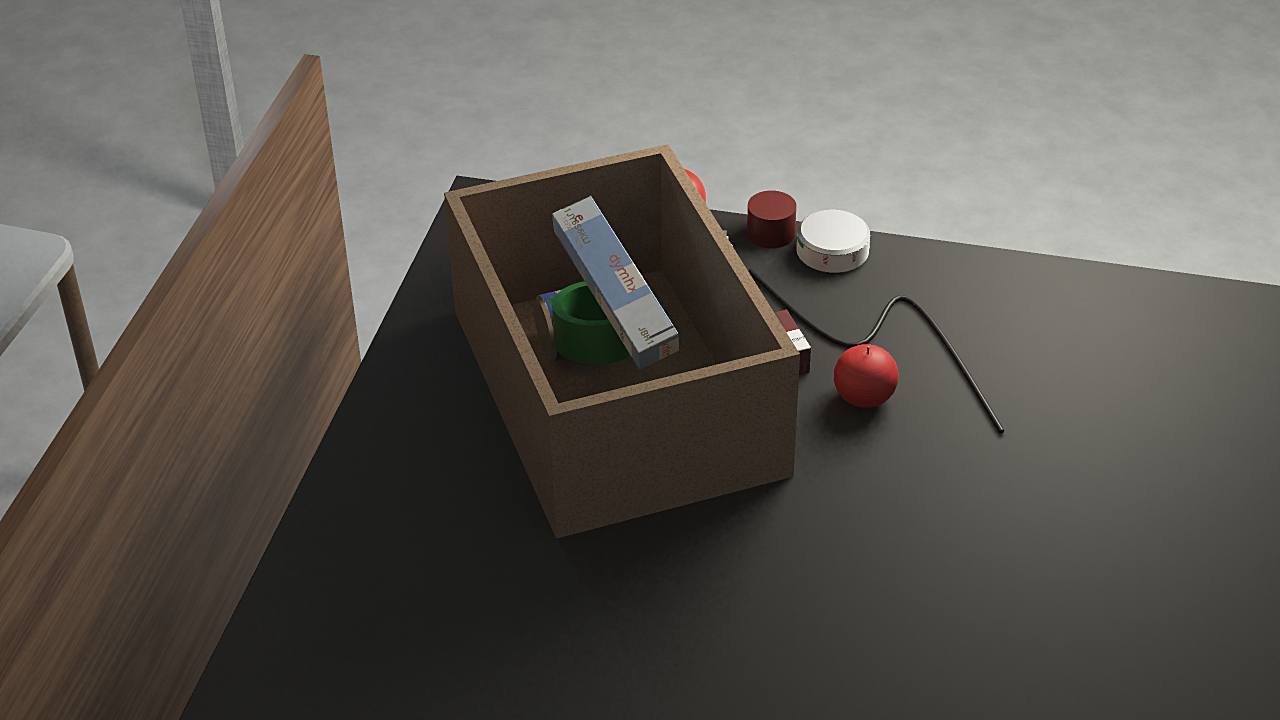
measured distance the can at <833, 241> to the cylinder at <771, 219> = 0.08 metres
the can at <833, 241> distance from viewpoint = 2.39 metres
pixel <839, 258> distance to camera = 2.38 metres
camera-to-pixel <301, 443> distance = 2.64 metres
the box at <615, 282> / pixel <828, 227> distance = 0.38 metres
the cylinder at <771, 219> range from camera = 2.41 metres
